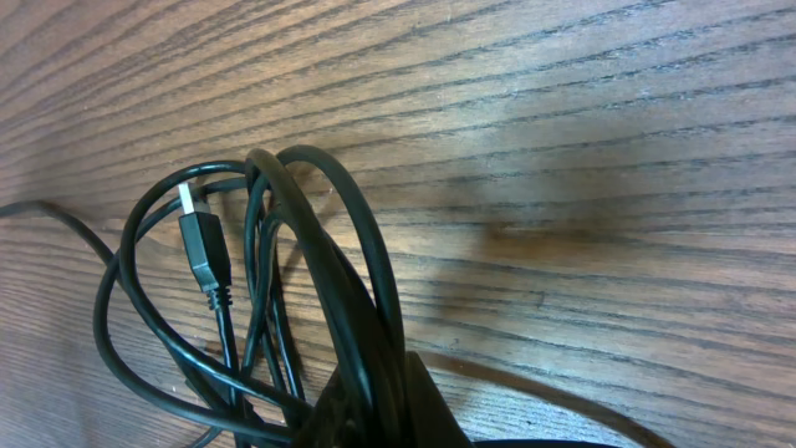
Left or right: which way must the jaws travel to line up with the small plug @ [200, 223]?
The small plug @ [200, 223]? left.
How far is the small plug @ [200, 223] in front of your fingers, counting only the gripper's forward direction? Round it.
Approx. 6 centimetres.
